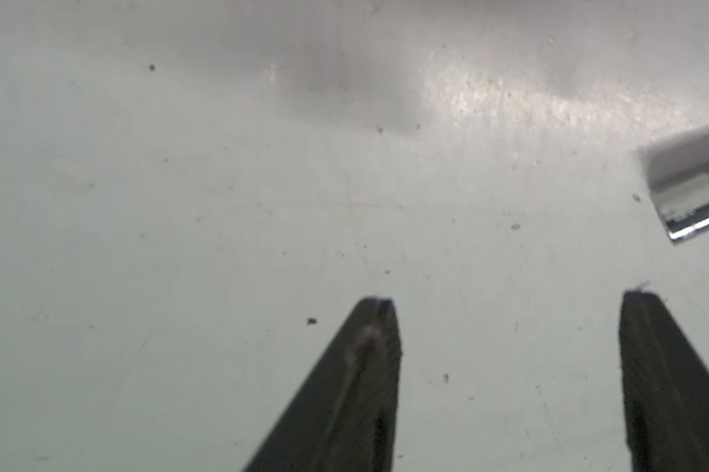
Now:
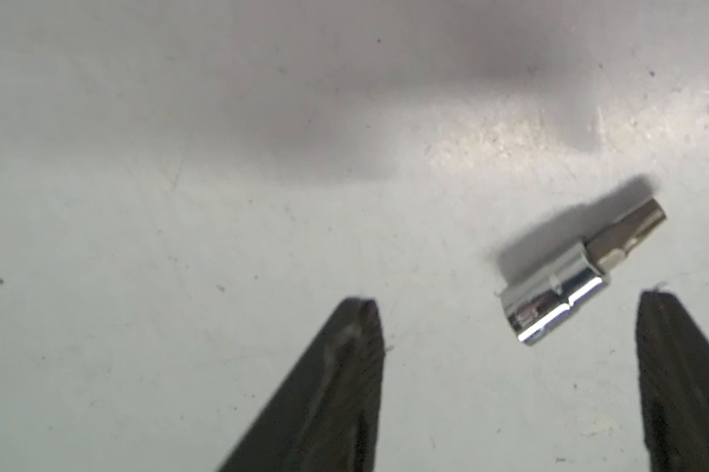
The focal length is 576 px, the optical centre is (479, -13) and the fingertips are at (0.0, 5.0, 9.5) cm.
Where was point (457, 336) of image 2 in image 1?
[584, 227]
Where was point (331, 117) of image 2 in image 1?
out of view
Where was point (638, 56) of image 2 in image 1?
out of view
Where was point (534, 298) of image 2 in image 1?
[691, 201]
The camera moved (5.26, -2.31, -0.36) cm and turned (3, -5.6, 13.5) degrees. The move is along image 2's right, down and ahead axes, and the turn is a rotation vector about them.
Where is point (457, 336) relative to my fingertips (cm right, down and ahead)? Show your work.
In image 1: (584, 227)
Lens distortion: small
Corrected for the turn = (584, 227) rotated by (-3, 5.6, -13.5) degrees = (706, 230)
Disparity in x = 706 − 457 = 249 px
Pixels from centre = 706 − 479 = 227 px
Depth = (focal length × move right − pixels from centre × move ahead) / disparity = (576 × 5.26 − 227 × (-0.36)) / 249 = (3029.76 − (-81.72)) / 249 = 3111.48 / 249 = 12.5 cm
Right of the camera ≈ -0.5 cm
Down from the camera ≈ 7.1 cm
Offset = (right, down, depth) − fingertips = (-0.5, 7.1, 12.5) − (0.0, 5.0, 9.5) = (-0.5, 2.1, 3.0) cm
Would the fingertips close on that exact spot? no
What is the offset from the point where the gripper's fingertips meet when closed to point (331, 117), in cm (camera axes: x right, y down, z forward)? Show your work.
In image 1: out of view, so can't triangulate
Estimated depth ≈ 10.8 cm
Right of the camera = (x − centre x) × depth / focal length = (331 − 479) × 10.8 / 576 = -2.8 cm
Down from the camera = (y − centre y) × depth / focal length = (117 − (-13)) × 10.8 / 576 = 2.4 cm
Offset = (right, down, depth) − fingertips = (-2.8, 2.4, 10.8) − (0.0, 5.0, 9.5) = (-2.8, -2.6, 1.3) cm
Would the fingertips close on that exact spot? no
